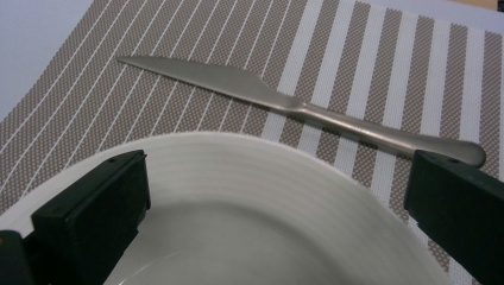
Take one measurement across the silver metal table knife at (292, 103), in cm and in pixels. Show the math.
True span: about 21.9 cm
Endpoints: (141, 56), (483, 164)
Apparent span = sqrt((483 - 141)^2 + (164 - 56)^2) = 359 px
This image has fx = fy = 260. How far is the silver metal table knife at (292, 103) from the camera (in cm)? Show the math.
Depth = focal length * true span / apparent span = 260 * 21.9 / 359 = 15.9 cm
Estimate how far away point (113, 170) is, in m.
0.07
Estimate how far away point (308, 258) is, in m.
0.12
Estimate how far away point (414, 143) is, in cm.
14.9
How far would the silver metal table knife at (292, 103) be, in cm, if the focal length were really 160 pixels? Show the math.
Depth = focal length * true span / apparent span = 160 * 21.9 / 359 = 9.8 cm
